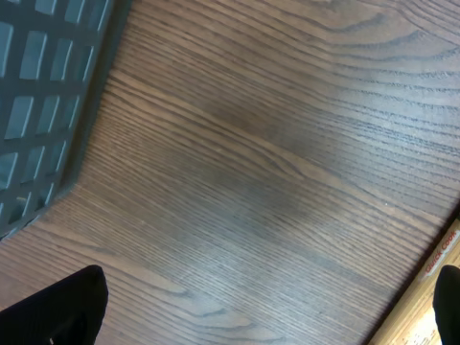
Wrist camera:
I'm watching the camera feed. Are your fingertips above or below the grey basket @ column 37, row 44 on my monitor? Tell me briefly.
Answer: In the photo, the fingertips are below the grey basket @ column 37, row 44.
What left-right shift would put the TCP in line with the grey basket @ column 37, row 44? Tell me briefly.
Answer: My estimate is 12.1 cm to the left.
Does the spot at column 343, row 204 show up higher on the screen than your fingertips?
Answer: Yes.
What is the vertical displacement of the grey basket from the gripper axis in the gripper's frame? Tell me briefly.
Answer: 6.2 cm up in the tool frame.
